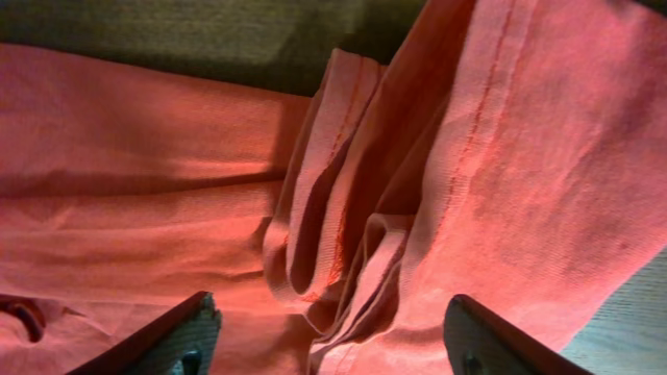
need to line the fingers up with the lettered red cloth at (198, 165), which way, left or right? left
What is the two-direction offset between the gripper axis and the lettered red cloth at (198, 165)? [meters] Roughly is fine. left: 0.04 / up: 0.03
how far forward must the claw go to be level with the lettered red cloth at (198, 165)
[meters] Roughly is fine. 0.03
